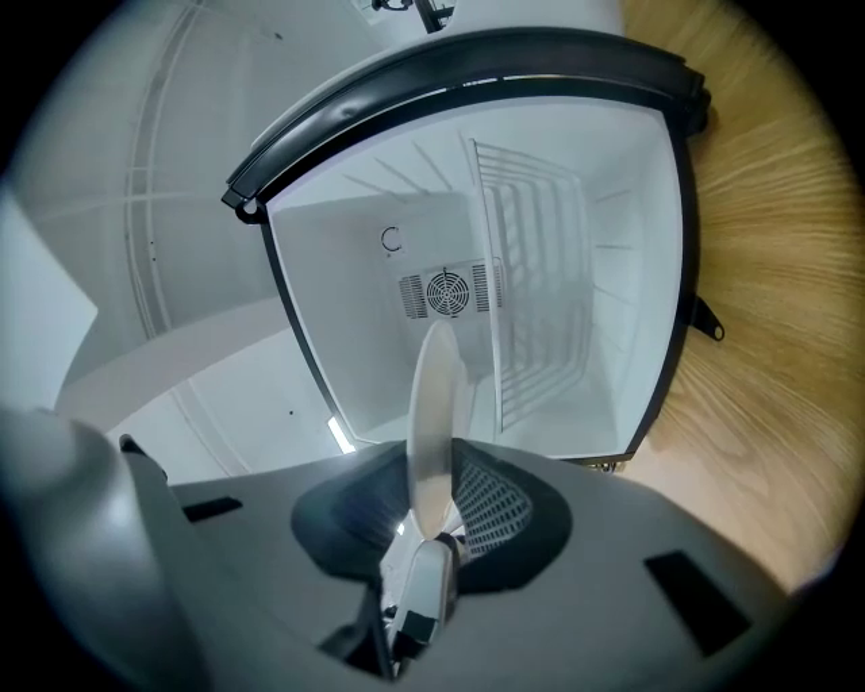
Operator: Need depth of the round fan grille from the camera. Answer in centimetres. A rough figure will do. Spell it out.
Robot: Thirty-six centimetres
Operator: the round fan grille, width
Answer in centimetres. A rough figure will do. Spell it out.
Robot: Eight centimetres
